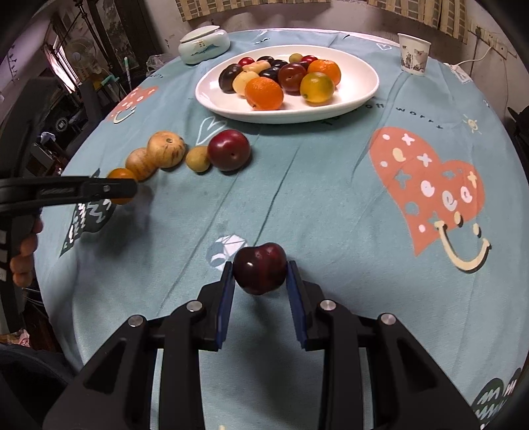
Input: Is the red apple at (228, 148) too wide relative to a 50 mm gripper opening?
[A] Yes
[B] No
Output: [B]
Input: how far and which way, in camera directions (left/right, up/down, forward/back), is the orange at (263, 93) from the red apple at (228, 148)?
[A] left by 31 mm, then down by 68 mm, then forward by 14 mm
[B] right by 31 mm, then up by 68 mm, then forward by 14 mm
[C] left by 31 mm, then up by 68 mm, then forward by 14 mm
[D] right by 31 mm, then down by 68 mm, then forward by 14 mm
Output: [B]
